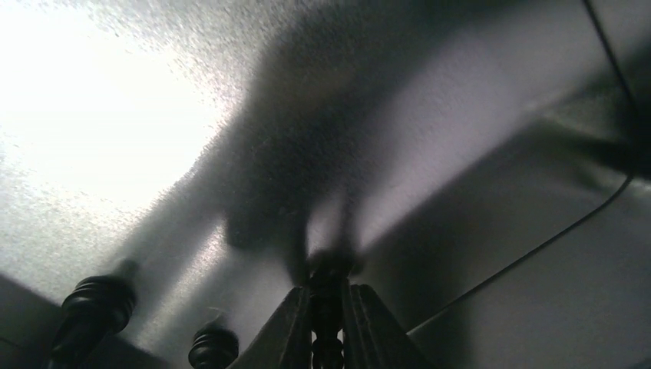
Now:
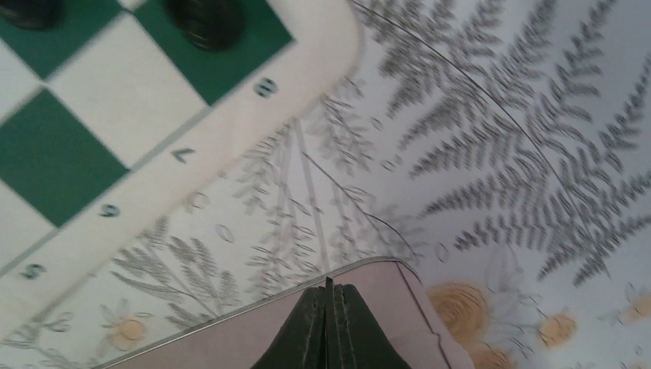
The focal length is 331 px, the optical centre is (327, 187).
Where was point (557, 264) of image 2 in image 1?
out of view
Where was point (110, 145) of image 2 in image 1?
out of view
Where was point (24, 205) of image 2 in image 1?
out of view
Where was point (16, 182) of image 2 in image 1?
out of view
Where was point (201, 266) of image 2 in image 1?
out of view
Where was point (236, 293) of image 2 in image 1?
out of view
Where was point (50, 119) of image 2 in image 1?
out of view
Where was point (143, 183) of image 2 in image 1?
out of view
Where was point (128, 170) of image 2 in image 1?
out of view
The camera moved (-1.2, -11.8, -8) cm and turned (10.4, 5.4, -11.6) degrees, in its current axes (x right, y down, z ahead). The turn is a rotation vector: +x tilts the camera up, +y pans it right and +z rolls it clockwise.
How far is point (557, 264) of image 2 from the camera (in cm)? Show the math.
In image 1: out of view, so can't triangulate
Depth ≈ 14.6 cm
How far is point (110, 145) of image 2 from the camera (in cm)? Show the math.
In image 1: out of view, so can't triangulate
Depth ≈ 11.4 cm
